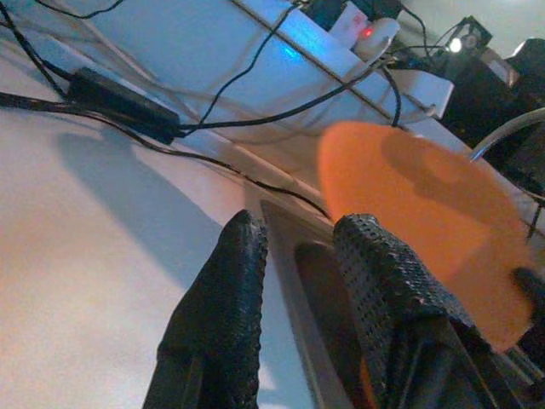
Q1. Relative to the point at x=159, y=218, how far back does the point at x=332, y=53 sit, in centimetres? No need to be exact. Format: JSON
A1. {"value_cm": 16}

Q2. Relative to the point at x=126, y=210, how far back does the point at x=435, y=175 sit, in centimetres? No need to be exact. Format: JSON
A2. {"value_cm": 9}

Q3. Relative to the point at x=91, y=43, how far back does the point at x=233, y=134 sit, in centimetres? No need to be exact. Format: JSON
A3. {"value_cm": 10}

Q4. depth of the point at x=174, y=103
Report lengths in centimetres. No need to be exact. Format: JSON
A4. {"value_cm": 48}

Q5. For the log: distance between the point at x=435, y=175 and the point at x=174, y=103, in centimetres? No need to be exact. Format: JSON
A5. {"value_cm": 35}

